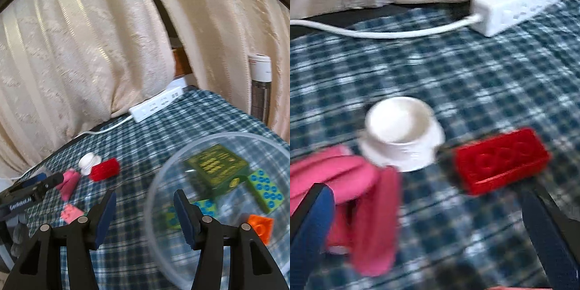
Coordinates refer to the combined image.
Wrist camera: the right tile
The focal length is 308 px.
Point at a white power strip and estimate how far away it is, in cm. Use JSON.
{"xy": [518, 5], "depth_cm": 36.2}
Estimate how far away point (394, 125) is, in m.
0.229
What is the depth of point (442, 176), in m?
0.221
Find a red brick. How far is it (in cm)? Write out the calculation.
Pixel: (501, 162)
Endpoints: (494, 135), (510, 184)
Span in the image = √((510 − 494)² + (184 − 135)²) = 52 px
Real span ≈ 3.7 cm
Depth = focal length × real span / span in the image = 308 × 3.7 / 52 = 21.9 cm
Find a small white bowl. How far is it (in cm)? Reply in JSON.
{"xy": [401, 132], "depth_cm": 22.7}
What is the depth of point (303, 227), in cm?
8.4
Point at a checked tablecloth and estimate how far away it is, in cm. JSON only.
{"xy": [550, 87], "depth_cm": 29.7}
